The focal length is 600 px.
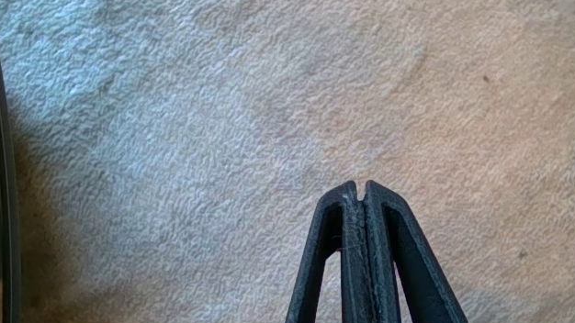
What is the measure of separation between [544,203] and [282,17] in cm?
33.7

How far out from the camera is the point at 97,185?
2.085 feet

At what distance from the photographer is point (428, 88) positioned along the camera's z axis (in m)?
0.644

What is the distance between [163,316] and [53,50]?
30.1cm

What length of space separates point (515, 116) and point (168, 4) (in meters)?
0.383

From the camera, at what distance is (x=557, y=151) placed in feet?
2.076

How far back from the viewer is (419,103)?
25.27 inches

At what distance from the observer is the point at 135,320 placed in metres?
0.616

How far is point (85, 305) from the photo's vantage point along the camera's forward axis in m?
0.619

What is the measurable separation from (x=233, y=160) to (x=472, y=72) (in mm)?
268

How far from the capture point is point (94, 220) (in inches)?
24.83

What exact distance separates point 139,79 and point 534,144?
420 mm

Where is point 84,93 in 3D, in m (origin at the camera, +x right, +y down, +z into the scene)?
(-0.211, -0.068, 0.648)

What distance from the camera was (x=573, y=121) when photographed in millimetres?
636

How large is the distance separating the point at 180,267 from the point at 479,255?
0.313 m

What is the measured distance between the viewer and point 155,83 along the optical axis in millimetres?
648

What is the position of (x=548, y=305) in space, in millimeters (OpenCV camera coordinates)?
(274, 152, 612)

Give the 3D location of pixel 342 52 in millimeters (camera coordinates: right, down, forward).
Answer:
(57, -111, 650)
